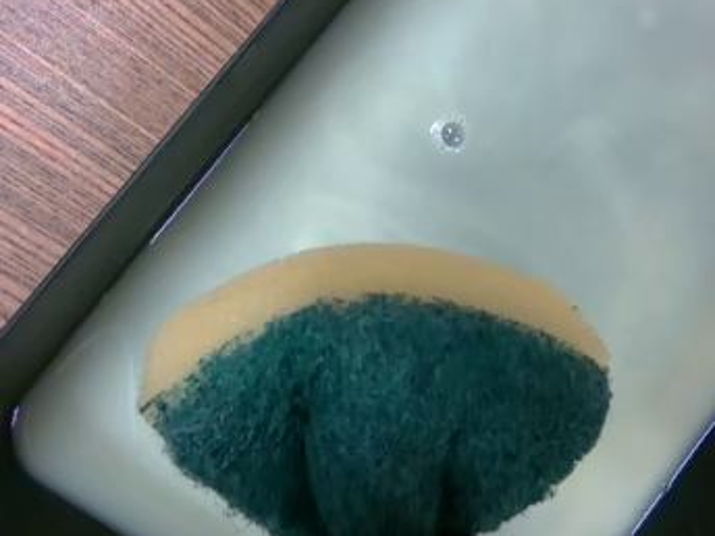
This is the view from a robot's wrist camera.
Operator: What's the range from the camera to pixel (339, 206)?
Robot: 7.4 inches
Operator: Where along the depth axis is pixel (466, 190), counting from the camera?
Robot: 7.6 inches
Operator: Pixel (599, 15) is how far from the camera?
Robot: 7.8 inches
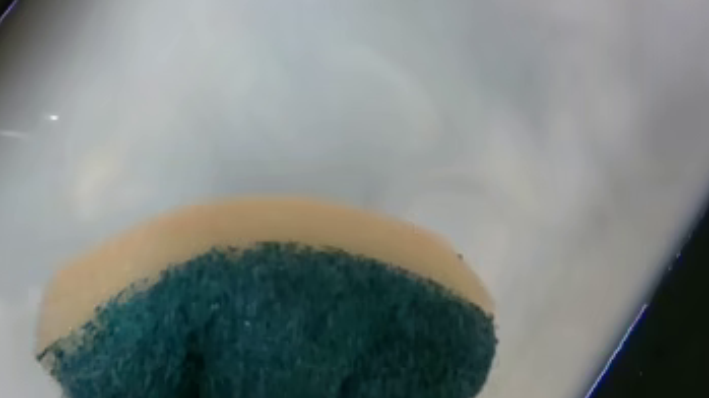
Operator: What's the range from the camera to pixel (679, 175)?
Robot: 7.6 inches
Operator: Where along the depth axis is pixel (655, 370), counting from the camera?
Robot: 7.0 inches
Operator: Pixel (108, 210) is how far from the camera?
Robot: 5.3 inches
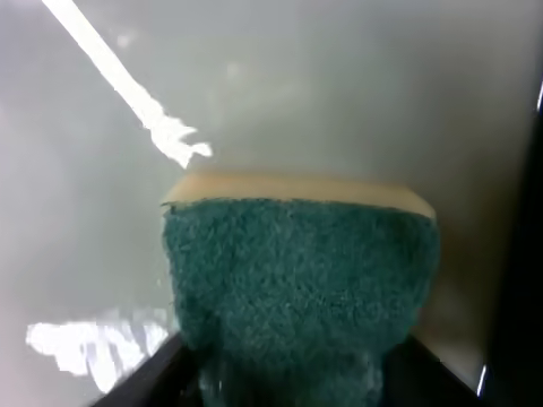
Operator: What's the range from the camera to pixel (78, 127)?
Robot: 3.8 inches
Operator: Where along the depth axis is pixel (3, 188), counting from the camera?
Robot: 4.0 inches
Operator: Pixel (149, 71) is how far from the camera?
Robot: 3.6 inches
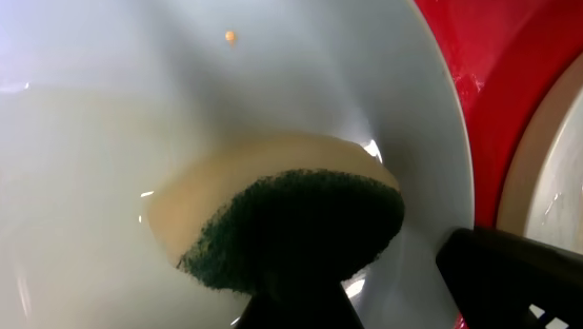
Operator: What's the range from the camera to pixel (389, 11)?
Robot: 3.4 inches
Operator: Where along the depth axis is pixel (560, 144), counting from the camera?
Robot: 4.8 inches
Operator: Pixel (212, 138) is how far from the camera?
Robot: 3.3 inches
